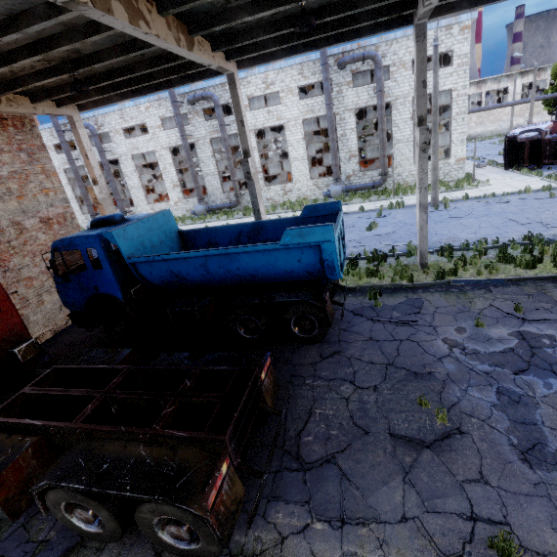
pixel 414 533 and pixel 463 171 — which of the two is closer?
pixel 414 533

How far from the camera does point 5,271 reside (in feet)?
35.2

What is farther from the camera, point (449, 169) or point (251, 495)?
point (449, 169)

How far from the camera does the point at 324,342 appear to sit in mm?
8412

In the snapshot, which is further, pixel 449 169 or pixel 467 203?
pixel 449 169

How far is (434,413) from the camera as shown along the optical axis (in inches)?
224

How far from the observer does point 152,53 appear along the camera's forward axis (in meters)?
9.21

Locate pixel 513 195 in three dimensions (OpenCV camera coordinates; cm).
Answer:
(1414, -497, 1831)

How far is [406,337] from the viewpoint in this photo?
8.00m

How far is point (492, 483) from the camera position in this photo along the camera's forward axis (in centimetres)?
455

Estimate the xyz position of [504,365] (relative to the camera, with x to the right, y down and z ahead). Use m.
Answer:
(4.81, 1.85, 6.52)

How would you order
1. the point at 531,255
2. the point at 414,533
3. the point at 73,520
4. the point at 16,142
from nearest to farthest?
the point at 414,533 < the point at 73,520 < the point at 531,255 < the point at 16,142

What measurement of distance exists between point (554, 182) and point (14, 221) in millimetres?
28045

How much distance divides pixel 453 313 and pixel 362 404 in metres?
4.21

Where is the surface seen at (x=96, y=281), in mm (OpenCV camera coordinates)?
(-5270, 91, 9233)

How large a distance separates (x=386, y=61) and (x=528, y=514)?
28.5 metres

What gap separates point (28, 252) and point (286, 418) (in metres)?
11.1

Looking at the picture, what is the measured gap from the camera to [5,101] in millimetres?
10300

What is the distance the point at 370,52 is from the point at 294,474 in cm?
2750

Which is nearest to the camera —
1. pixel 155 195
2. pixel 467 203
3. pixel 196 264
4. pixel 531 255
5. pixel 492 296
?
pixel 196 264

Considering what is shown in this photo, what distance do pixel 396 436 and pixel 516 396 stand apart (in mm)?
2476

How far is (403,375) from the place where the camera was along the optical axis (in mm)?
6821

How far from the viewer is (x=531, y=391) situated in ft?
19.1
